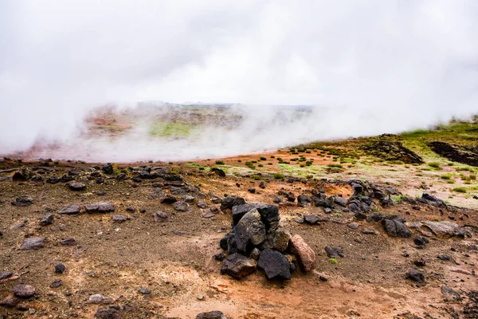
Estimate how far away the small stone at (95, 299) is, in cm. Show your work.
Edges: (88, 299), (104, 298)
True span ≈ 32.7 cm
Span in pixels = sqrt((104 - 88)^2 + (299 - 298)^2) = 16 px
Focal length ≈ 310 px
Depth = focal length * true span / span in pixels = 310 * 32.7 / 16 = 633.6 cm
